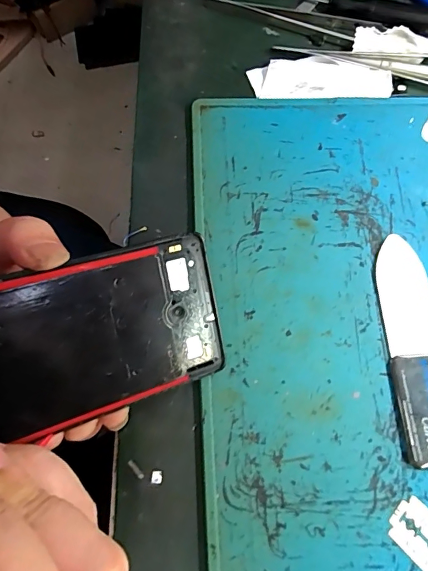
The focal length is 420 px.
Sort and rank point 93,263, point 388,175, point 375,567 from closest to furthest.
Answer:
point 93,263 → point 375,567 → point 388,175

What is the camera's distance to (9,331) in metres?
0.185

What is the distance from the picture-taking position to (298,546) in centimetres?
21.6

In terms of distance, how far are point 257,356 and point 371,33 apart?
0.236 metres

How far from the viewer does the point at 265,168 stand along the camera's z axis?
0.259 m

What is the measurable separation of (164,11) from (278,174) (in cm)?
15.6

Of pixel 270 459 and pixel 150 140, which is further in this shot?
pixel 150 140

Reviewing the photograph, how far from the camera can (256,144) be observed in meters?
0.262

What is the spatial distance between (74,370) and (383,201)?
0.200 m

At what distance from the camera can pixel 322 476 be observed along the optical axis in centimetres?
22.3

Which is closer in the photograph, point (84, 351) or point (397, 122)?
point (84, 351)

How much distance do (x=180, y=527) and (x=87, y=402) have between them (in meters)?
0.076

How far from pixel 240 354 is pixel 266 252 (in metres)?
0.060

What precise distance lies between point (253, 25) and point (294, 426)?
270mm

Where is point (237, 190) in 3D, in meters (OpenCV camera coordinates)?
(0.015, -0.059, 0.255)

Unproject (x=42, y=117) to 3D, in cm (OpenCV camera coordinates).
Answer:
(-46.1, -45.4, 109.5)

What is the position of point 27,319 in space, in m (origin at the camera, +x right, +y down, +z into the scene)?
(-0.080, 0.013, 0.187)

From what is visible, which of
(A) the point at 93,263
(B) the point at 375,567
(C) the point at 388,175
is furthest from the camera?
(C) the point at 388,175

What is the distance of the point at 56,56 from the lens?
3.708 feet

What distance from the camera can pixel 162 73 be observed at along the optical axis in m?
0.277

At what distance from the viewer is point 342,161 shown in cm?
26.3

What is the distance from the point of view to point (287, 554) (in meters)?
0.215

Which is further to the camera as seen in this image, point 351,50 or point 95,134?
point 95,134
